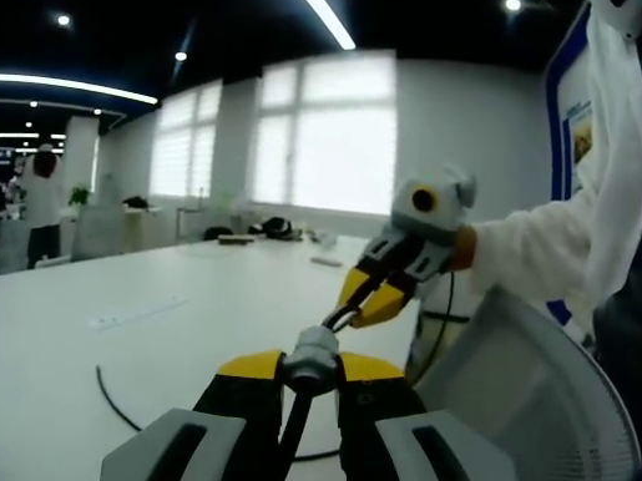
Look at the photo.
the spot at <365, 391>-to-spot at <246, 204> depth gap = 9 ft
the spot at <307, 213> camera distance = 9 ft
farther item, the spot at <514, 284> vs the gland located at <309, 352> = The spot at <514, 284>
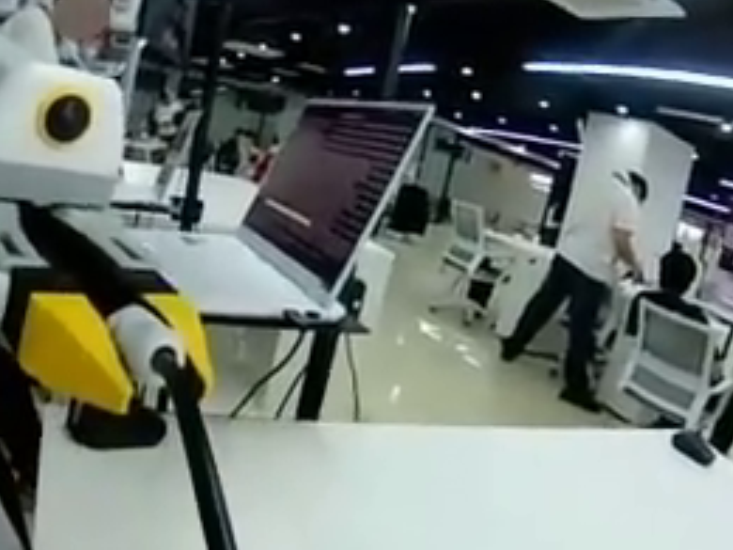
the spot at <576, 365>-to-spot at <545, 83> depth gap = 7 ft
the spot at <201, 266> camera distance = 2 ft
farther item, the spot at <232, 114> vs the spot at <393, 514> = The spot at <232, 114>
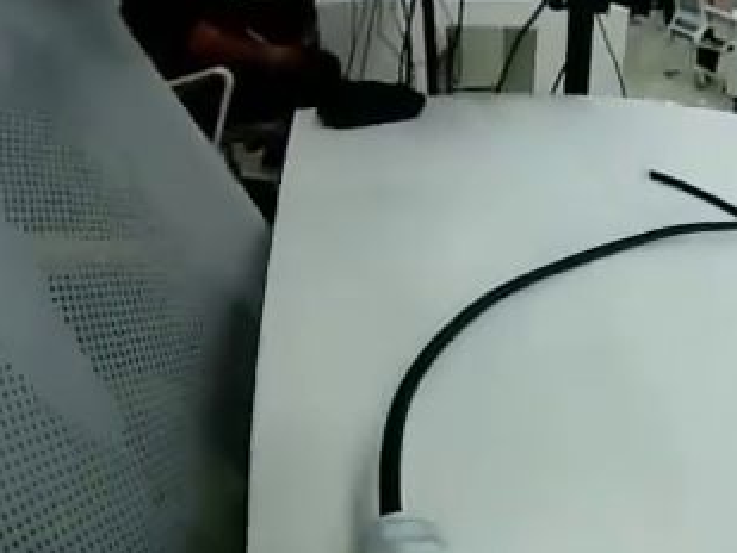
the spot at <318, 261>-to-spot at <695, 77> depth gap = 11 ft
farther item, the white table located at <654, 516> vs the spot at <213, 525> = The spot at <213, 525>
